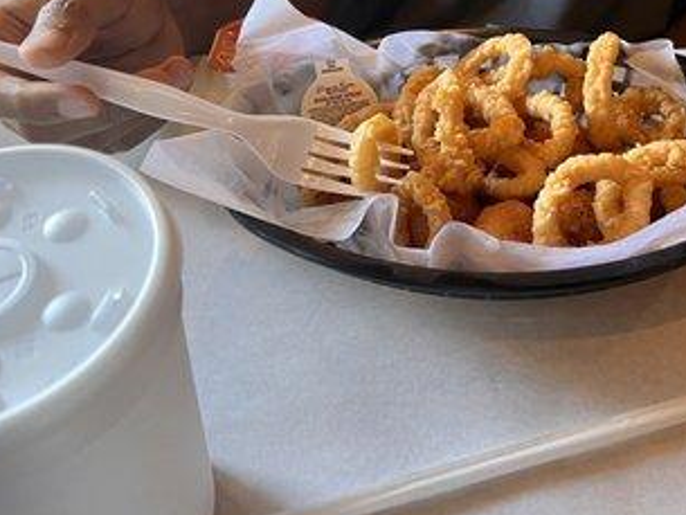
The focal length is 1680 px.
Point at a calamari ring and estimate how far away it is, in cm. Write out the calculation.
Pixel: (612, 199)
Opposite edges: (536, 212), (651, 185)
Span in the image = sqrt((651 - 536)**2 + (212 - 185)**2) = 118 px
Physical span ~ 4.5 cm
Depth = focal length * physical span / span in the image = 1680 * 4.5 / 118 = 64.1 cm
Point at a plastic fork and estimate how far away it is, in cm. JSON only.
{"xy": [259, 133], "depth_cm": 67.0}
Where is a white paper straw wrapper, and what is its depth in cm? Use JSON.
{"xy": [502, 464], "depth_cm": 57.1}
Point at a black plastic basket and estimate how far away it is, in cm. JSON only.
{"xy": [574, 277], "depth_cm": 59.9}
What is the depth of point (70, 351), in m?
0.46
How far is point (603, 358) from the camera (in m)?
0.61
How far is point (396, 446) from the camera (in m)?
0.58
